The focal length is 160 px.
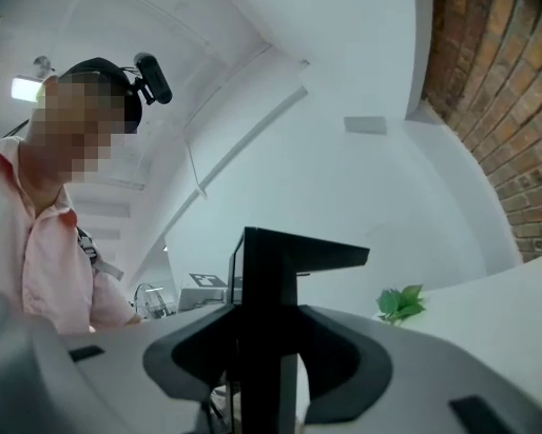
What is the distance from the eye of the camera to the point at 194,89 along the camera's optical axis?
5.225 feet

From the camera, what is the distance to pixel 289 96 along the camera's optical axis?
1.058m

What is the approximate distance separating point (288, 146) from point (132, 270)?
3798mm

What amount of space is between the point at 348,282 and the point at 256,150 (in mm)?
1122

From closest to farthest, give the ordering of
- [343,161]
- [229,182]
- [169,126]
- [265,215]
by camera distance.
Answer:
[343,161] → [265,215] → [229,182] → [169,126]

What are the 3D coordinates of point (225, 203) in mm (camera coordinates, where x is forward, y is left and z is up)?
(1321, 392, 115)

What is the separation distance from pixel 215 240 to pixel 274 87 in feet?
4.668

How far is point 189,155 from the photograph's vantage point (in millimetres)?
1684

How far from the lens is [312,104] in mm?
1003

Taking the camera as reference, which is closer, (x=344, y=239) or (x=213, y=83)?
(x=344, y=239)

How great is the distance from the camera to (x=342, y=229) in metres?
0.822

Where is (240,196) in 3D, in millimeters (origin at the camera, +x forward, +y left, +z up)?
(1236, 237, 165)

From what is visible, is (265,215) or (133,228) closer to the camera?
(265,215)

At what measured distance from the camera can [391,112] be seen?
1.982 ft

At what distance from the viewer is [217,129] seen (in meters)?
1.462

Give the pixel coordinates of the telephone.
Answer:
(272, 307)

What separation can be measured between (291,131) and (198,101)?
1562mm

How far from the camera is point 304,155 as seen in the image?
0.999 m
